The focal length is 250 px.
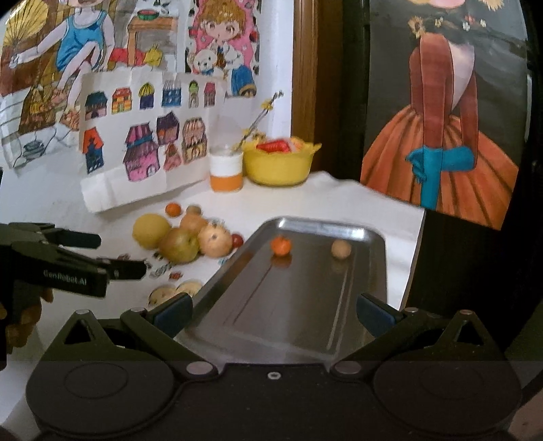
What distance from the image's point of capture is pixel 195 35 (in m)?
0.42

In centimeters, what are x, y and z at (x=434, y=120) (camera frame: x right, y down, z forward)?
(53.2, -37.5, 65.5)

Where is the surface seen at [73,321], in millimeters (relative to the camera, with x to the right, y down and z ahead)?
(-69, 30, 63)

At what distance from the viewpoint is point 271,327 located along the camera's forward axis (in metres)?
0.25

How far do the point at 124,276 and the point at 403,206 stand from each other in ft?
1.93

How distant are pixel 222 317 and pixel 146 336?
0.667 ft

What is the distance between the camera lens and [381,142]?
2.606ft

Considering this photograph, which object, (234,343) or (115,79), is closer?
(234,343)

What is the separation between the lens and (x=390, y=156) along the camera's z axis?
797mm

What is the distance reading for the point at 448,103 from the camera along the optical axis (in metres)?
0.60

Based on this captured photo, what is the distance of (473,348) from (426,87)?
2.908 ft

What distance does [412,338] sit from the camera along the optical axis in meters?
0.07

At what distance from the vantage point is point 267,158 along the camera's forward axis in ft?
1.86

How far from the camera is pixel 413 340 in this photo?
67 millimetres

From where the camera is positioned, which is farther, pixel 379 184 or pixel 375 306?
pixel 379 184

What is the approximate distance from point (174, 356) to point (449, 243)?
1005 mm

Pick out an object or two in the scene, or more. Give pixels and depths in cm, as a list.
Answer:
- metal tray [369, 271]: 32.5 cm
- yellow bowl [278, 166]: 58.3 cm
- small tan round fruit [340, 249]: 34.8 cm
- white counter [339, 204]: 55.4 cm
- small red fruit [237, 240]: 37.8 cm
- small orange fruit [280, 245]: 35.9 cm

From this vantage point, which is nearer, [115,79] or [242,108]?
[115,79]
